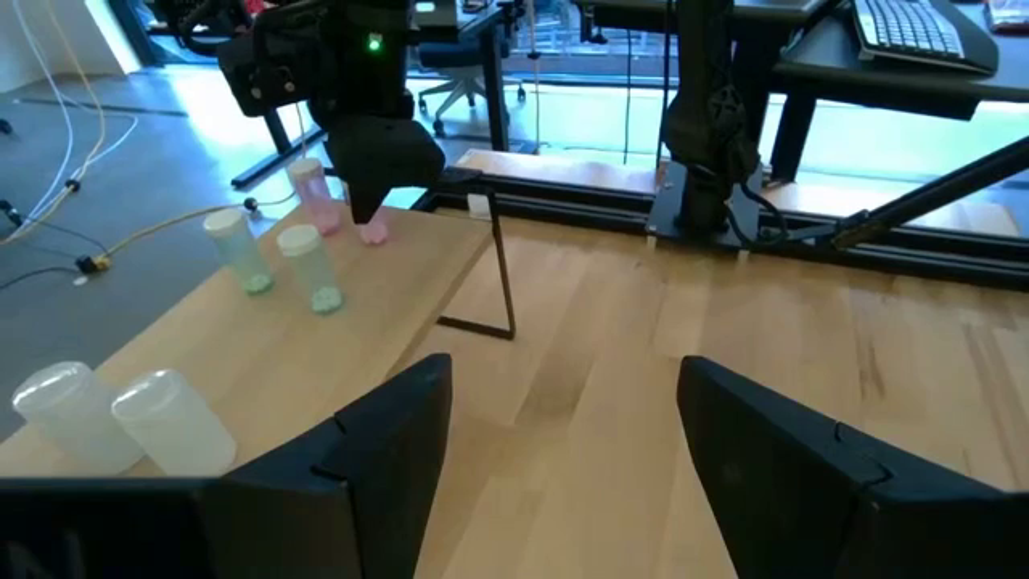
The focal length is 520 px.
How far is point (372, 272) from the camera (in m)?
0.402
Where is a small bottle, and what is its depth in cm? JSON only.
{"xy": [227, 227], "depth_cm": 35.6}
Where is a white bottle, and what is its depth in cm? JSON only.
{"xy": [61, 399], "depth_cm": 25.2}
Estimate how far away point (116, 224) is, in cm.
243.0
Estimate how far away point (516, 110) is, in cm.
291.3
